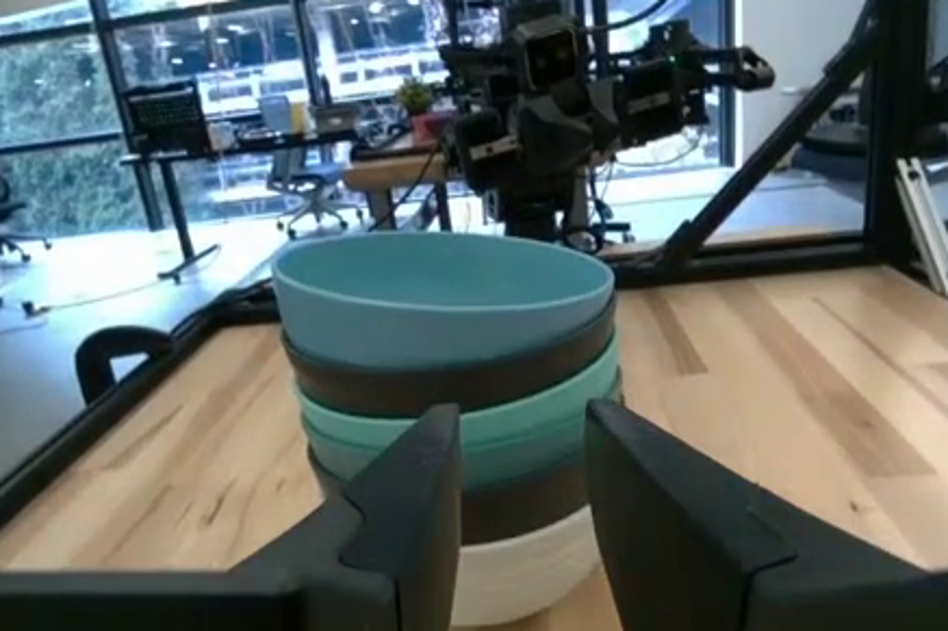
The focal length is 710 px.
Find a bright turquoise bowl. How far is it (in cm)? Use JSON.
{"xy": [469, 317], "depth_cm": 24.6}
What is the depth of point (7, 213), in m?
4.979
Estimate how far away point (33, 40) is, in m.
4.694
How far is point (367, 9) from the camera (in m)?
4.548
